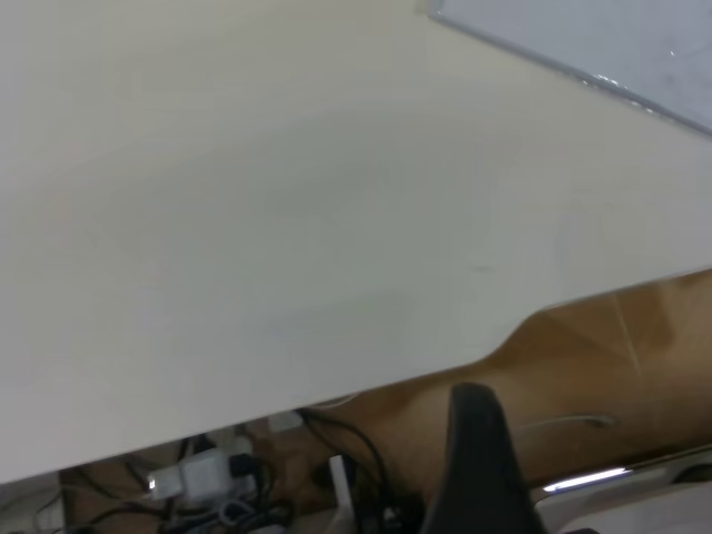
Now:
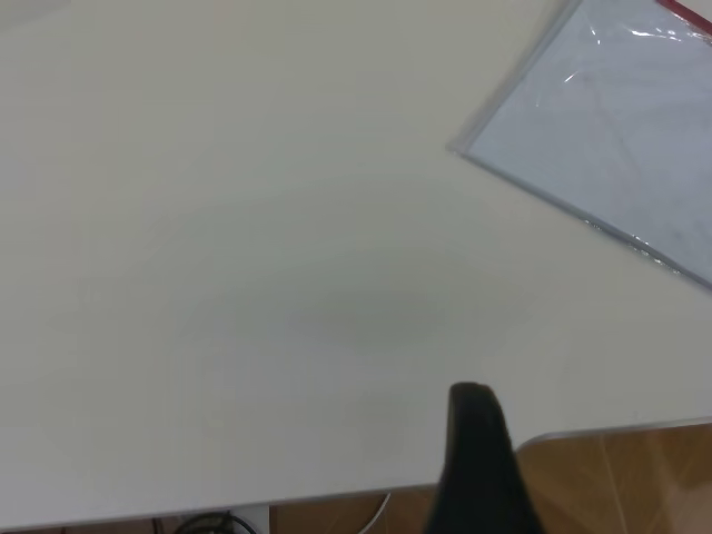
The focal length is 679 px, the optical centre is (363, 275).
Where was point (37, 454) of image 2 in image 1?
[64, 400]
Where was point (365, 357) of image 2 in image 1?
[363, 259]
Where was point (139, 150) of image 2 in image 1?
[85, 66]
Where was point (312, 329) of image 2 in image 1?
[305, 239]
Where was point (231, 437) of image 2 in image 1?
[247, 357]
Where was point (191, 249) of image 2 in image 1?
[166, 171]
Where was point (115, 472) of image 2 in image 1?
[143, 405]
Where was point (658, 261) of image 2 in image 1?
[650, 111]
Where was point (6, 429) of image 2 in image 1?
[27, 382]
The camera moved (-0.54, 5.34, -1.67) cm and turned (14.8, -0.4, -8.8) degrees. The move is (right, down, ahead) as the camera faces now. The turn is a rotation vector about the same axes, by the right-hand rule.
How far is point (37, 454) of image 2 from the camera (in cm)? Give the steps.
Match in image 1: (64, 400)
Lens distortion: small
With the camera's turn undone = (64, 400) rotated by (-14.8, 0.4, 8.8) degrees = (16, 541)
Disparity in y = 541 - 454 = 87 px
Pixels from centre = 541 - 275 = 266 px
Depth = (focal length * move down - pixels from centre * move ahead) / disparity = (679 * 5.34 - 266 * (-1.67)) / 87 = (3625.86 - (-444.22)) / 87 = 4070.08 / 87 = 46.8 cm
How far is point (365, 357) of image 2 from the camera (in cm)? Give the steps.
Match in image 1: (363, 259)
Lens distortion: small
With the camera's turn undone = (363, 259) rotated by (-14.8, 0.4, 8.8) degrees = (357, 437)
Disparity in y = 437 - 357 = 80 px
Pixels from centre = 437 - 275 = 162 px
Depth = (focal length * move down - pixels from centre * move ahead) / disparity = (679 * 5.34 - 162 * (-1.67)) / 80 = (3625.86 - (-270.54)) / 80 = 3896.4 / 80 = 48.7 cm
